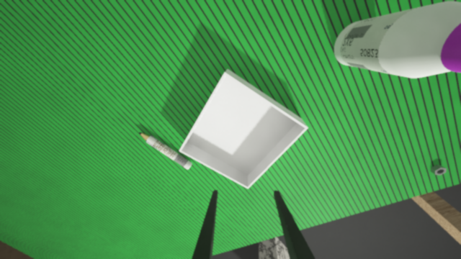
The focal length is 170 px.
<question>How far does the TCP still need to travel forward to reach the level of the bottle?
[A] 2.3 inches [B] 4.2 inches [C] 1.3 inches</question>
<answer>[C] 1.3 inches</answer>
<question>Where is the bottle left-right relative to the gripper fingers, and how far?
[A] 3.9 inches to the right [B] 3.9 inches to the left</question>
<answer>[A] 3.9 inches to the right</answer>
<question>I need the approach-axis distance from the fingertips to the nut.
[A] 1.7 inches [B] 4.1 inches [C] 2.6 inches</question>
<answer>[B] 4.1 inches</answer>
